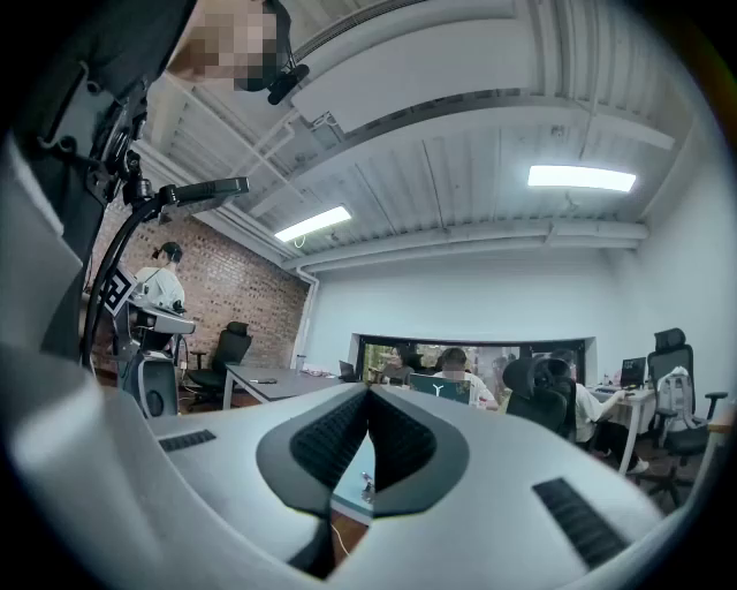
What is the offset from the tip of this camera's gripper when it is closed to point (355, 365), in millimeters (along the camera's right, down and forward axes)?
(-193, 1161, 2647)

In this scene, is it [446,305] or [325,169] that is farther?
[446,305]

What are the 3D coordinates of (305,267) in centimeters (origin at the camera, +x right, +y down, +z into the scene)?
(-113.9, -45.7, 310.4)

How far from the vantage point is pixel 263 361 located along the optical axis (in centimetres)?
252.3

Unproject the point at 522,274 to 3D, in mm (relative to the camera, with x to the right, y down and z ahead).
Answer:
(2094, -241, 1896)

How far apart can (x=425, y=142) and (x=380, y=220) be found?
1.249 metres

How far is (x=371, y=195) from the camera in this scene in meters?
2.011

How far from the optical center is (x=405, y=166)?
158.1 cm

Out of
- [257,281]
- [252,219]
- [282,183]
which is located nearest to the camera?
[282,183]

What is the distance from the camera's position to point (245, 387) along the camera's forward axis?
3.155 feet

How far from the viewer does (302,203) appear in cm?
216.2

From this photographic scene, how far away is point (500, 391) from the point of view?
69.69 inches

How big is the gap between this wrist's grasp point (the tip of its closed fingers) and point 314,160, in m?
2.027

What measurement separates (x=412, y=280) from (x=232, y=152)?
2.953 m

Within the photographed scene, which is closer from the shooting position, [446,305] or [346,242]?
[446,305]

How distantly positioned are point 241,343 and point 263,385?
3.867 ft

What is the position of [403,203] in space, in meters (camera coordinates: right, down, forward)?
(0.465, -1.145, 2.069)

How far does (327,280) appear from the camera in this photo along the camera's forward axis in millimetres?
3409

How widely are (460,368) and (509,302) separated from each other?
1.488 meters

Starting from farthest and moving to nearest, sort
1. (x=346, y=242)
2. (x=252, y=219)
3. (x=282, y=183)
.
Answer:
(x=346, y=242)
(x=252, y=219)
(x=282, y=183)

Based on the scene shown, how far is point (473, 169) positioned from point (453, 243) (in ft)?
2.865

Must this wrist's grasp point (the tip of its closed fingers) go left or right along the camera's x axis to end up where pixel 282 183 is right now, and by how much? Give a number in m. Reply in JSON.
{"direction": "left", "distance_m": 0.968}

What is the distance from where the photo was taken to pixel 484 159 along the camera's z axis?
50.82 inches

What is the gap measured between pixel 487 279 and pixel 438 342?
112.9 cm

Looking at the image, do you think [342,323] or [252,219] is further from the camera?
[342,323]

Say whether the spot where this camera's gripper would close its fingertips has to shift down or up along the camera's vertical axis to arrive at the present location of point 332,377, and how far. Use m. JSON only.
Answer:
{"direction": "down", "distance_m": 0.880}

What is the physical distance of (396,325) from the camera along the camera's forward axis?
2.530 meters
